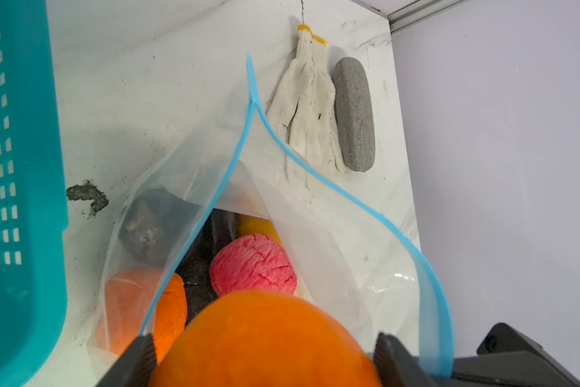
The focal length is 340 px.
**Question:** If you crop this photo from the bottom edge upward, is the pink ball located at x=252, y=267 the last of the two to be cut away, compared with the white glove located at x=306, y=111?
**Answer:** No.

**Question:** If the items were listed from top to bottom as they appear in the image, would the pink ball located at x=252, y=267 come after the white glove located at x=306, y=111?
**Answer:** Yes.

